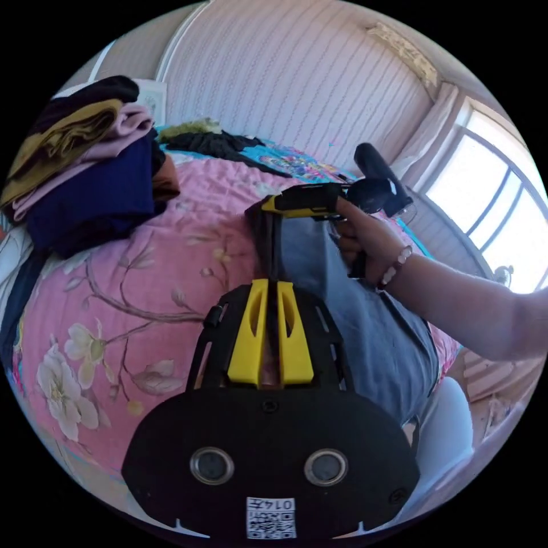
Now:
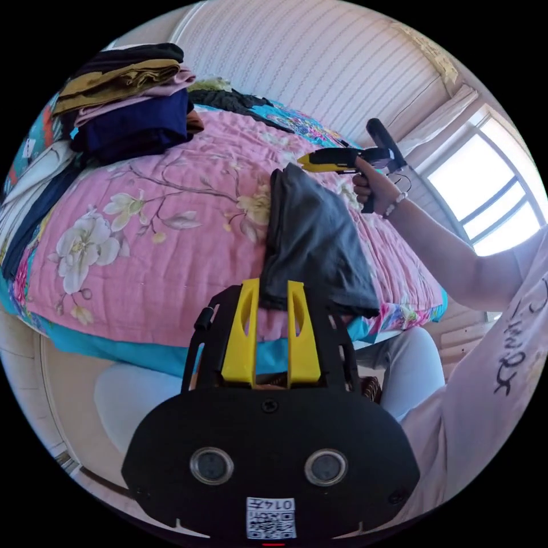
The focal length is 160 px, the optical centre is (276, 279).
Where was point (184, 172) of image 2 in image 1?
[150, 284]
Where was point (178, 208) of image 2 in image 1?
[149, 355]
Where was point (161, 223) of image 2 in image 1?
[131, 382]
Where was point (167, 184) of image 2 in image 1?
[128, 309]
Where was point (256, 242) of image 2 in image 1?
hidden
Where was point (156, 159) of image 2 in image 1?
[118, 251]
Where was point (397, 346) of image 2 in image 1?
[425, 409]
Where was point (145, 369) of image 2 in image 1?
out of view
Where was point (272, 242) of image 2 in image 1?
hidden
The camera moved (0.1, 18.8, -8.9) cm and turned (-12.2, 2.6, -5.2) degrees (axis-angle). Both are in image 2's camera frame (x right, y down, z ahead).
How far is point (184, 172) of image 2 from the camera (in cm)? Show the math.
Match in image 1: (150, 284)
Lens distortion: too large to triangulate
Depth ≈ 28.8 cm
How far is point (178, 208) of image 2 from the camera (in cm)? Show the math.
Match in image 1: (149, 355)
Lens distortion: too large to triangulate
Depth ≈ 25.7 cm
